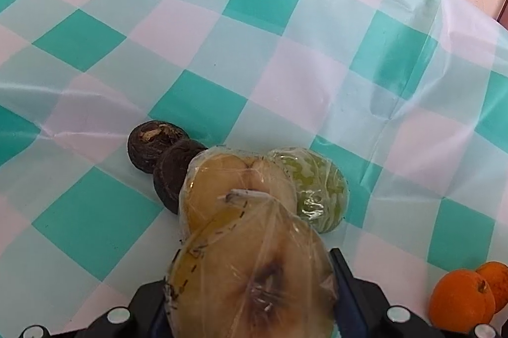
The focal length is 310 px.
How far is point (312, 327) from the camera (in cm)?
8.9
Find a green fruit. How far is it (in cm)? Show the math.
Location: (321, 185)
Opposite edges: (295, 147), (337, 226)
Size in the image = sqrt((337 - 295)**2 + (226 - 147)**2) = 89 px
Real size ~ 5.4 cm
Distance from the camera = focal length * real size / size in the image = 310 * 5.4 / 89 = 18.8 cm
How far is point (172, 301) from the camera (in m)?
0.084
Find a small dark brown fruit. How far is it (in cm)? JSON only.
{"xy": [152, 138], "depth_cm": 17.9}
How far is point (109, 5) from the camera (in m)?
0.210
